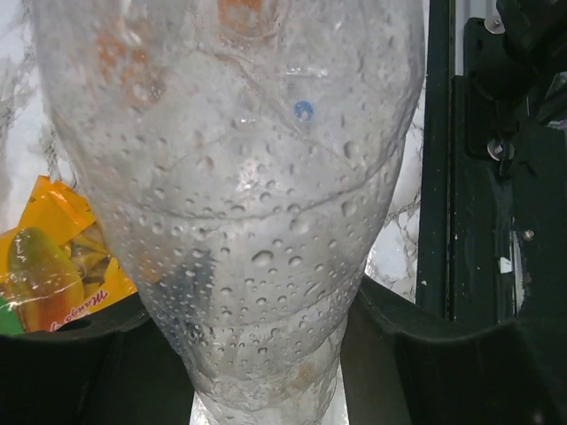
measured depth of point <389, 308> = 8.6 cm
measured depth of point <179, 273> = 6.6 cm
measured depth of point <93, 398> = 6.1 cm
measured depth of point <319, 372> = 10.8 cm
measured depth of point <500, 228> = 36.2 cm
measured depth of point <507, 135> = 38.5 cm
